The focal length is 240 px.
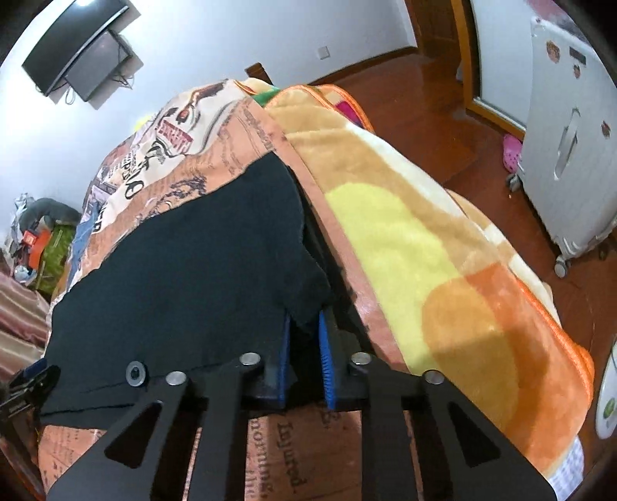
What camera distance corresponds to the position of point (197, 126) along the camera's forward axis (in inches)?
14.06

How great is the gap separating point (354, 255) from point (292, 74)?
1.725 m

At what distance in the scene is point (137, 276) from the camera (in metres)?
0.170

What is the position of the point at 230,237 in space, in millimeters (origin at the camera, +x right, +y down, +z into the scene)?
(-52, -13, 171)

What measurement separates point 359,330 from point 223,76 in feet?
5.451

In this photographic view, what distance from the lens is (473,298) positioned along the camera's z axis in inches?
4.31

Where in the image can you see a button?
[136,372]

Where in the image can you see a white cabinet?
[571, 135]

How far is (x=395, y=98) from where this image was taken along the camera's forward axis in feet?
3.521

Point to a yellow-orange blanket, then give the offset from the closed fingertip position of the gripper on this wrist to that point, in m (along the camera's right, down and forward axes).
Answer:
[424, 251], offset (0.076, -0.039, 0.006)

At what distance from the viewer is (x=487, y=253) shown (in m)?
0.121

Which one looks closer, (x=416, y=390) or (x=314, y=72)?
(x=416, y=390)

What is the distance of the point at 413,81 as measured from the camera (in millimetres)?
1111

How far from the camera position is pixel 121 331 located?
0.456 feet

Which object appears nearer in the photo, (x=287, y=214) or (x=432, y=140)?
(x=287, y=214)

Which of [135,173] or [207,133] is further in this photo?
[135,173]

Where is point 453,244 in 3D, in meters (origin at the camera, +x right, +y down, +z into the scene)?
(0.098, -0.007, 0.131)

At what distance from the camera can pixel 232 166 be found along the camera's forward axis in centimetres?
25.3

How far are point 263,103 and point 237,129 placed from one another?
5.3cm

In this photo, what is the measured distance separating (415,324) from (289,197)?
121mm
